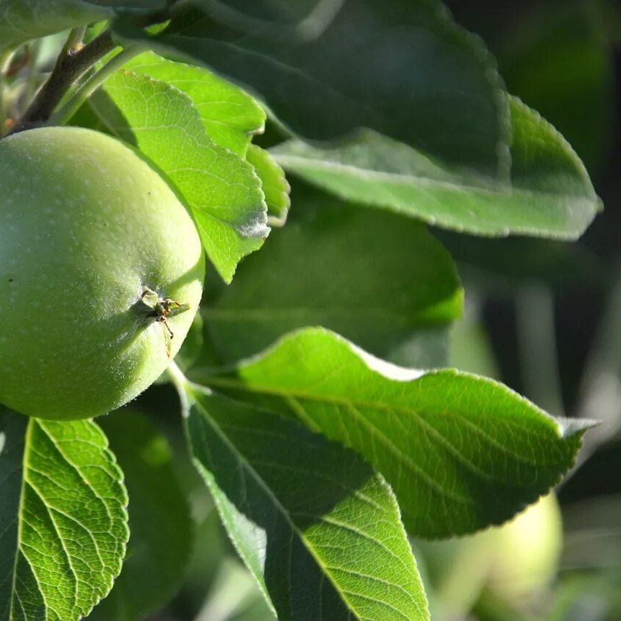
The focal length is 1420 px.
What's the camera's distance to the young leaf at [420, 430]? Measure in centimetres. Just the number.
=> 30.2
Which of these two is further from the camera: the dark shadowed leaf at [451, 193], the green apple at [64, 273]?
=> dark shadowed leaf
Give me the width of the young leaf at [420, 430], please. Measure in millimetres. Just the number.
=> 33
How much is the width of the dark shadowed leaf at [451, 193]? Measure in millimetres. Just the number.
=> 33
